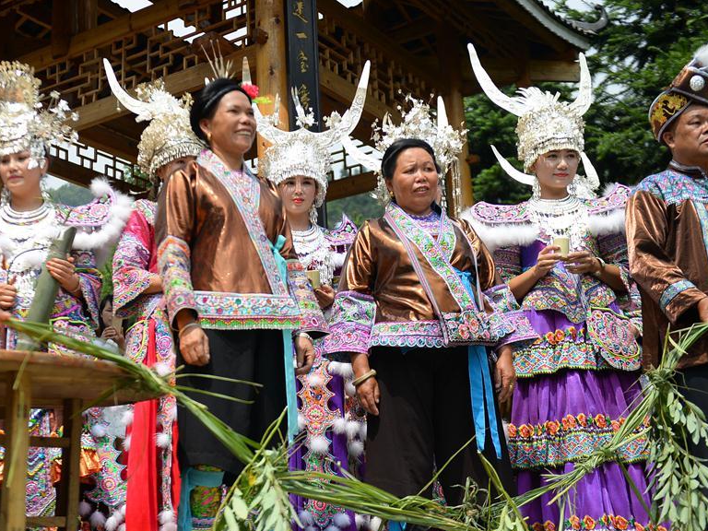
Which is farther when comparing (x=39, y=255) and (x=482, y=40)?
(x=482, y=40)

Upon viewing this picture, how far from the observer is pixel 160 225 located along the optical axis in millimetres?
3829

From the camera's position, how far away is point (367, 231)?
4.62 m

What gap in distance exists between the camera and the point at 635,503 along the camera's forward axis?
15.4ft

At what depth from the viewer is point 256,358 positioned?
3813mm

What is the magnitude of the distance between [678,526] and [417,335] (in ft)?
4.18

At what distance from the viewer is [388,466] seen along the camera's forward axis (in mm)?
4192

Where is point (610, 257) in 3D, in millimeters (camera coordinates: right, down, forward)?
(1335, -41, 5321)

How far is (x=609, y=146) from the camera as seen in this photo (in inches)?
364

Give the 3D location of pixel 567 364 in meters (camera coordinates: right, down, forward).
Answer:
(1.03, 0.48, 4.94)

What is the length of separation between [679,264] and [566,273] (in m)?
0.68

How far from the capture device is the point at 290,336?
3892mm

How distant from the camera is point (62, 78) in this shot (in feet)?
36.6

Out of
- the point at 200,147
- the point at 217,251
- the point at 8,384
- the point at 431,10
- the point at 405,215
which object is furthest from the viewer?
the point at 431,10

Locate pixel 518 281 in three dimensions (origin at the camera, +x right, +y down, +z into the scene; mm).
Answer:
(819, 80, 5093)

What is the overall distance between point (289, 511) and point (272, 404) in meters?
0.95

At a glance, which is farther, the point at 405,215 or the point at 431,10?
the point at 431,10

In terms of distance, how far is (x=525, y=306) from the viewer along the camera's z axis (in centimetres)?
509

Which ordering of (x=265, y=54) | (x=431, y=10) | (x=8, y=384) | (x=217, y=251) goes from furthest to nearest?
(x=431, y=10) > (x=265, y=54) > (x=217, y=251) > (x=8, y=384)

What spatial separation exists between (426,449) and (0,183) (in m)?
6.30

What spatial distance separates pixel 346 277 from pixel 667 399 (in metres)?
1.47

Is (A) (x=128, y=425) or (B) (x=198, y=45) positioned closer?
(A) (x=128, y=425)

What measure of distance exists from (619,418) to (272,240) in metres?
1.98
